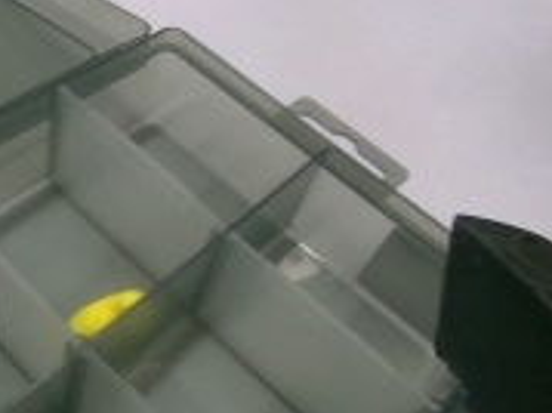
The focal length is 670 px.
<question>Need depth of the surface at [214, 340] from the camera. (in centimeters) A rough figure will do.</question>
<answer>Approximately 19 cm</answer>
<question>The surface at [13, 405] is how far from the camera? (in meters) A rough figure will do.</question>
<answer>Approximately 0.13 m</answer>
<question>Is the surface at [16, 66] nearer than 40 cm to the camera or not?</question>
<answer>Yes</answer>
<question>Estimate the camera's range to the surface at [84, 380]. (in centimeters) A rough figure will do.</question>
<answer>Approximately 14 cm</answer>
